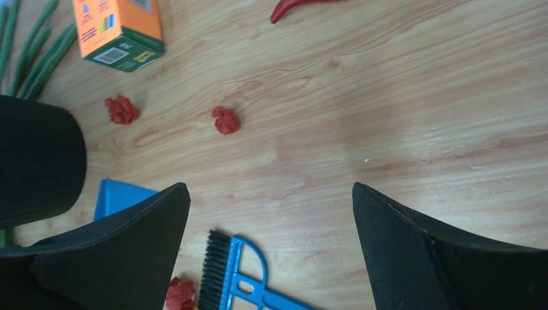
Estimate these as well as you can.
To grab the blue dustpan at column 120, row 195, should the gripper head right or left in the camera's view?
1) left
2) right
1

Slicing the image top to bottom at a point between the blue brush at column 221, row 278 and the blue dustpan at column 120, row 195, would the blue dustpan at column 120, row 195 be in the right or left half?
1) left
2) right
1

